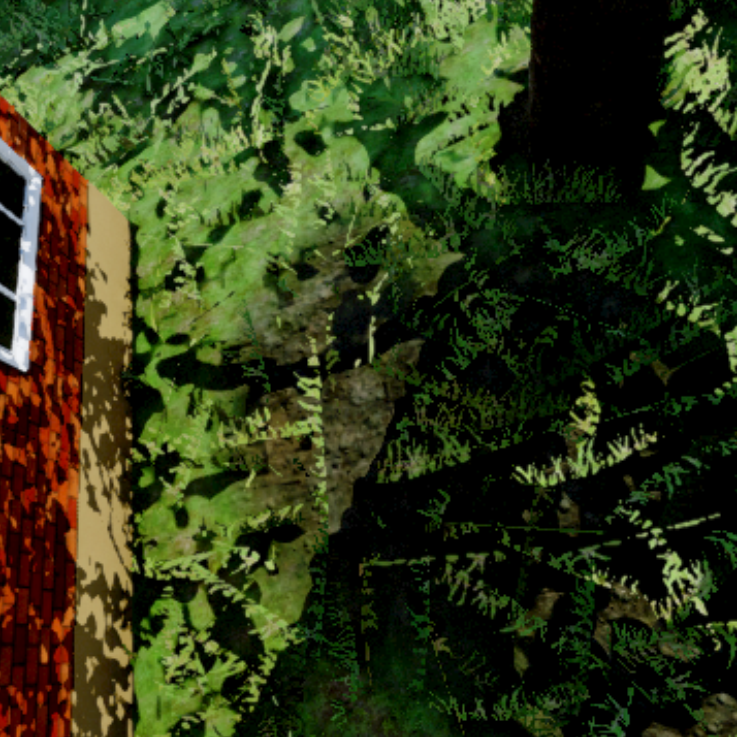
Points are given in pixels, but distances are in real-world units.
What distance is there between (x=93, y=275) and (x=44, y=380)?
1.52 meters

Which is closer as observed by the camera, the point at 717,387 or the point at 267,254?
the point at 717,387

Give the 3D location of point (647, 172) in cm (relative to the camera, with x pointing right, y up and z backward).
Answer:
(219, 158, -583)

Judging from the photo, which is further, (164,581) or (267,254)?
(267,254)

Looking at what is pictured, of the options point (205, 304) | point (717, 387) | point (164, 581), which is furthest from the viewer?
point (205, 304)

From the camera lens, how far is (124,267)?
683 cm

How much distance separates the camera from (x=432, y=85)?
638 centimetres

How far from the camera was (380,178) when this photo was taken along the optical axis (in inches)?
256

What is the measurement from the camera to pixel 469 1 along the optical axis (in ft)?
22.4

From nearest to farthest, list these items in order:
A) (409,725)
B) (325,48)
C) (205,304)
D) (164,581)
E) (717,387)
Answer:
(409,725) → (717,387) → (164,581) → (205,304) → (325,48)

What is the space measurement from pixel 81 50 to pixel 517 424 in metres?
7.79

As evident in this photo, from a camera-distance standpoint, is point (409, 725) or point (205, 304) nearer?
point (409, 725)

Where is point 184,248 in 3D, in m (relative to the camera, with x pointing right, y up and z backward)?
(-1.99, 1.28, -6.85)

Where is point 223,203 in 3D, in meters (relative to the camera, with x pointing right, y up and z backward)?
(-1.57, 1.76, -6.89)

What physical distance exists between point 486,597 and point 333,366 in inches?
88.7

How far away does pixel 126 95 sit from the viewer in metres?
8.05

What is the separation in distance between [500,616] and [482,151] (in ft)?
12.9

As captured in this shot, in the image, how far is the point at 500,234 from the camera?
593cm

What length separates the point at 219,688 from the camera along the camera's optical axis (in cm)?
507

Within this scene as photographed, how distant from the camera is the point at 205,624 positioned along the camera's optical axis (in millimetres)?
5286

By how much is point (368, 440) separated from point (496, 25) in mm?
4327

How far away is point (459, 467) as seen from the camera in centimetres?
527

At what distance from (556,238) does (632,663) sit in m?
3.22
